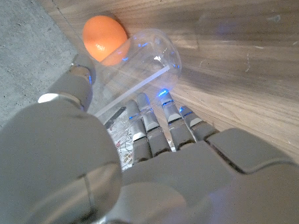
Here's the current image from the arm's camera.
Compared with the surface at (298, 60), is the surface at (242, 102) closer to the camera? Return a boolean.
False
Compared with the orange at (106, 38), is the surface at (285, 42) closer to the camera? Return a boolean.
True
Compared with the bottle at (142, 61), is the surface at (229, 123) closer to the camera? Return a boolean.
False
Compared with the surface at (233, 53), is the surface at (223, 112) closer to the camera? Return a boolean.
False
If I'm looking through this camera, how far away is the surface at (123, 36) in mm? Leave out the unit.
268
